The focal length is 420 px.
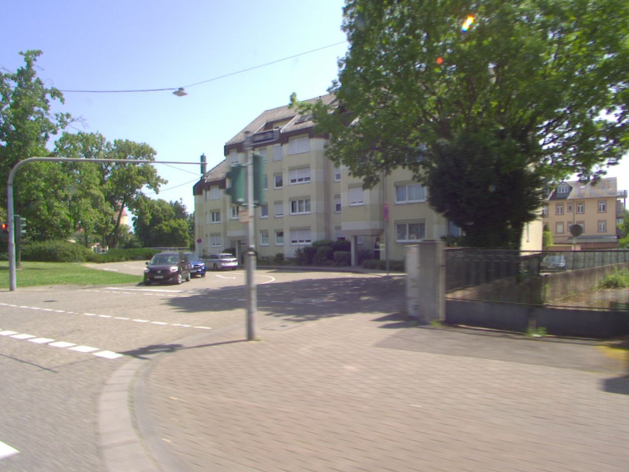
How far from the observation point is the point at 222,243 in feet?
165

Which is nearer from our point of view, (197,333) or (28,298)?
(197,333)

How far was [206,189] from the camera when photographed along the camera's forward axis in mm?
54128

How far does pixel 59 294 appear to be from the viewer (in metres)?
16.7

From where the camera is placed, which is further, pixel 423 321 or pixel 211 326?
pixel 211 326

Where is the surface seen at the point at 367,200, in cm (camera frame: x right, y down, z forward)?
(390, -251, 3101)

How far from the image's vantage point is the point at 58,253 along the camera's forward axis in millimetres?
53020

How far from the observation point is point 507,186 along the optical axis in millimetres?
13802

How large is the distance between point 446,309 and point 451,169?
22.9 ft

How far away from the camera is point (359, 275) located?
2472 centimetres

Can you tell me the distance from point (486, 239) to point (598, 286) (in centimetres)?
1431

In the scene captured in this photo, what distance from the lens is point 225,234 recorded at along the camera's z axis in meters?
50.0

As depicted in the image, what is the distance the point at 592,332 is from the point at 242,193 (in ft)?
19.8

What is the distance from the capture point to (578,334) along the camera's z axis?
6.55 m

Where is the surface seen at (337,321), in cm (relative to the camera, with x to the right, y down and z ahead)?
(48, 174, 884)

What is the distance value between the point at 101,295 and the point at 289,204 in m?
25.1

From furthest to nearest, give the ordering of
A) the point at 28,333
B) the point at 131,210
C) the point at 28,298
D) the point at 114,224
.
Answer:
the point at 131,210 > the point at 114,224 > the point at 28,298 > the point at 28,333

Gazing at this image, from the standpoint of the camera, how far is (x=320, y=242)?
118 ft

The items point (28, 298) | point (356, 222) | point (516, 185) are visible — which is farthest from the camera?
point (356, 222)

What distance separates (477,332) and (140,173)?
71.2m

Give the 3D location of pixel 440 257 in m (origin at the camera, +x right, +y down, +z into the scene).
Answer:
(2.37, 0.38, 7.85)

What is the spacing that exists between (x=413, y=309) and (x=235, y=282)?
49.5 feet

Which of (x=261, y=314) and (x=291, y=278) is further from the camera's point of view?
(x=291, y=278)
